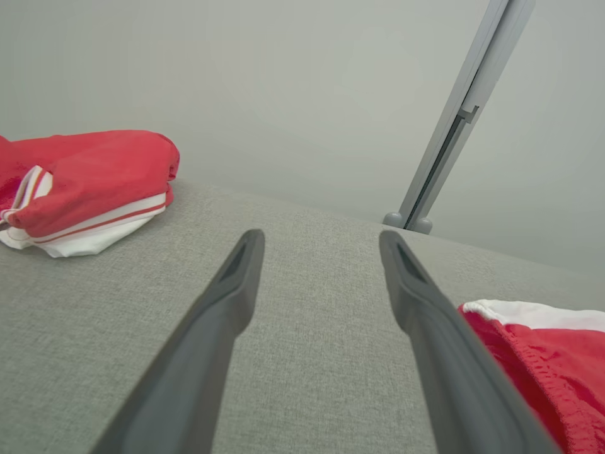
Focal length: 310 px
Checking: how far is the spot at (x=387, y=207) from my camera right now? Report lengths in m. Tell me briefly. Looking through the camera, the spot at (x=387, y=207) is about 0.683m away.
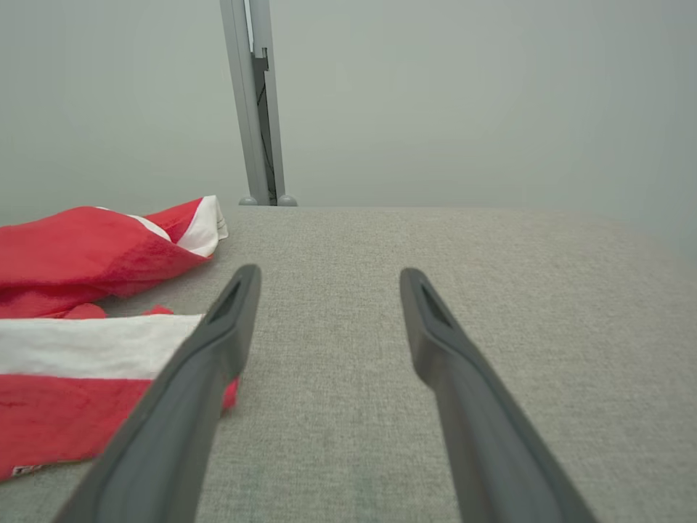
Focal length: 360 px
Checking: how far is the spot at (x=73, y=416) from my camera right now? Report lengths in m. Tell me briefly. Looking through the camera, the spot at (x=73, y=416) is about 0.151m away.
